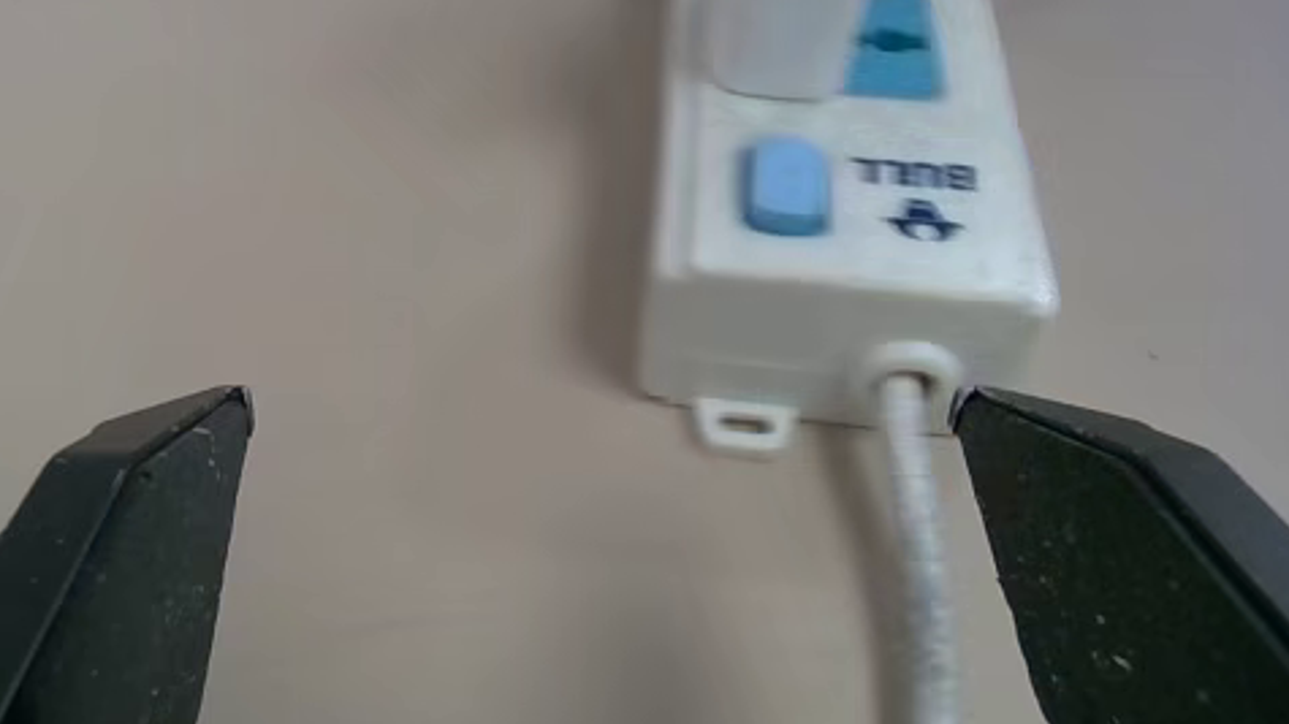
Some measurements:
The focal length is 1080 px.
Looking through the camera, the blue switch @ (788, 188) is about 16.3 centimeters away.
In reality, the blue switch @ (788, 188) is 1.4 centimeters wide.
